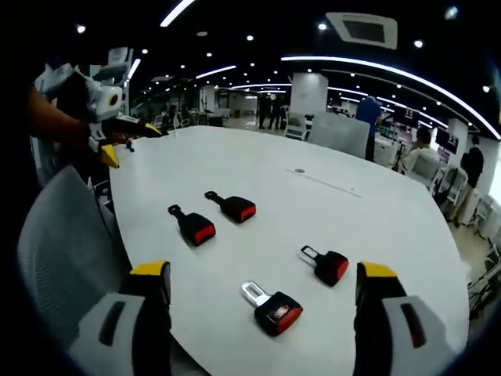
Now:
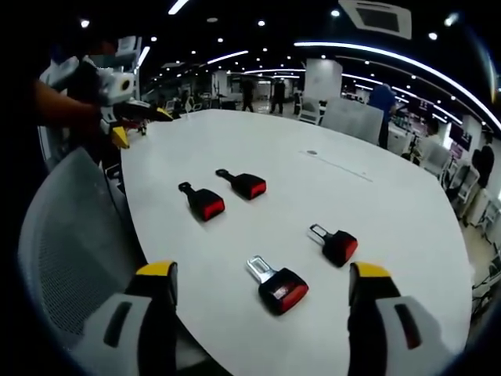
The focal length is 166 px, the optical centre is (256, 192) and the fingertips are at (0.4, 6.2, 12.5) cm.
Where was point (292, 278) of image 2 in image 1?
[286, 301]
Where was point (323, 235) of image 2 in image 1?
[314, 256]
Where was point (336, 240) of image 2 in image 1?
[327, 261]
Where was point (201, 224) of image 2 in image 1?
[192, 249]
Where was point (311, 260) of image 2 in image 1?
[303, 282]
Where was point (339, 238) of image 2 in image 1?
[330, 258]
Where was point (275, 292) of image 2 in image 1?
[270, 315]
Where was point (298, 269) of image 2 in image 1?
[292, 291]
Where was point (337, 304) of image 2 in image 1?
[332, 322]
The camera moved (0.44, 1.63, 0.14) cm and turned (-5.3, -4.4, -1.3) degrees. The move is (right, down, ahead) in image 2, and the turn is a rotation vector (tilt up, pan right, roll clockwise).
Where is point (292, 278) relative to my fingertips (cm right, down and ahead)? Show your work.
Same point in image 1: (286, 301)
Lens distortion: too large to triangulate
Estimated depth ≈ 17.6 cm
Right of the camera ≈ 4.3 cm
Down from the camera ≈ 10.4 cm
Offset = (right, down, depth) − fingertips = (4.3, 10.4, 17.6) − (0.4, 6.2, 12.5) = (3.9, 4.2, 5.1) cm
Between the fingers? no
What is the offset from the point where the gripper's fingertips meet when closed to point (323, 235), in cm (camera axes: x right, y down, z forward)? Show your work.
Same point in image 1: (314, 256)
Lens distortion: small
With the camera's turn undone = (314, 256) rotated by (5.3, 4.4, 1.3) degrees = (325, 242)
Parallax in y = 242 − 235 = 7 px, too small to triangulate
Estimated depth ≈ 25.6 cm
Right of the camera ≈ 11.4 cm
Down from the camera ≈ 7.3 cm
Offset = (right, down, depth) − fingertips = (11.4, 7.3, 25.6) − (0.4, 6.2, 12.5) = (11.0, 1.1, 13.1) cm
Between the fingers? no
